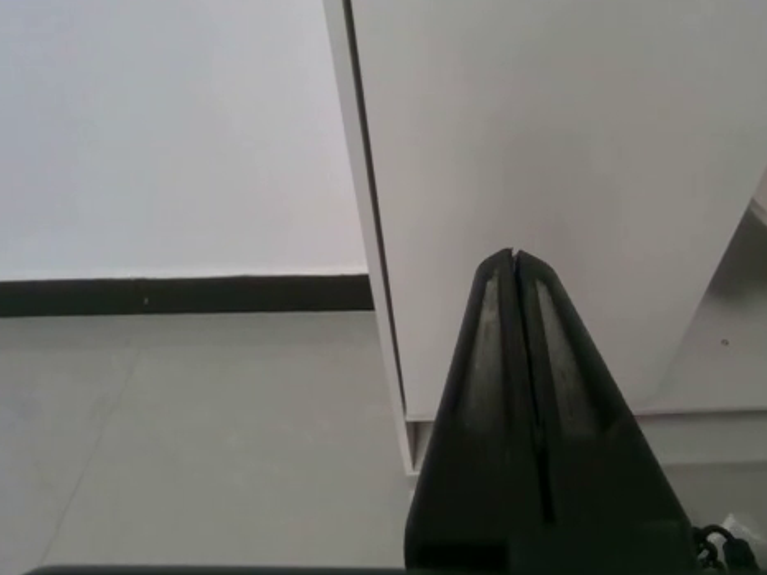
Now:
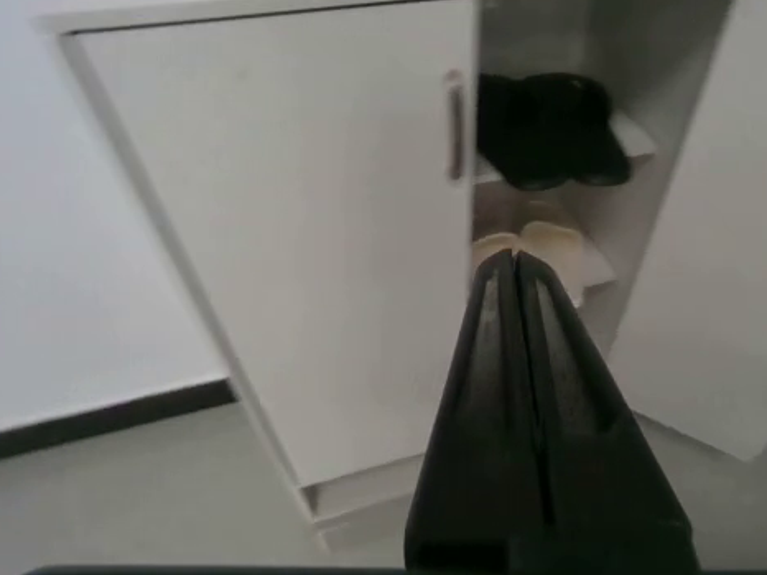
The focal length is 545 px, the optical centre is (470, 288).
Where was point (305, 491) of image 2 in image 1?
[410, 427]
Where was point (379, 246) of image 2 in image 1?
out of view
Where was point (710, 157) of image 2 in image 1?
out of view
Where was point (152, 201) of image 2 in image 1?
out of view
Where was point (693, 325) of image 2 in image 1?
out of view
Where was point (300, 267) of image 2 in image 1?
out of view
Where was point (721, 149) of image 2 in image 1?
out of view
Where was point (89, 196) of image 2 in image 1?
out of view
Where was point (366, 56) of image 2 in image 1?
out of view
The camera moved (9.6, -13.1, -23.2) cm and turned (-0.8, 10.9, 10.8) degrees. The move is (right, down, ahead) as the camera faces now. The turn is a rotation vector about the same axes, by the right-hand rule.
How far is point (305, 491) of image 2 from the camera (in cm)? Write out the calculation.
Match in image 1: (410, 427)
Lens distortion: small
With the camera's turn undone = (410, 427) rotated by (0.8, -10.9, -10.8) degrees = (330, 443)
Parallax in y = 443 - 491 = -48 px
Pixels from centre = 443 - 288 = 155 px
Depth = (focal length · move down - pixels from centre · move ahead) / parallax = (545 · (-13.1) - 155 · (-23.2)) / (-48) = (-7139.5 - (-3596)) / (-48) = -3543.5 / (-48) = 73.8 cm
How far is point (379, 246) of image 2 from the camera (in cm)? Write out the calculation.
Match in image 1: out of view, so can't triangulate
Depth by eye ≈ 46.0 cm
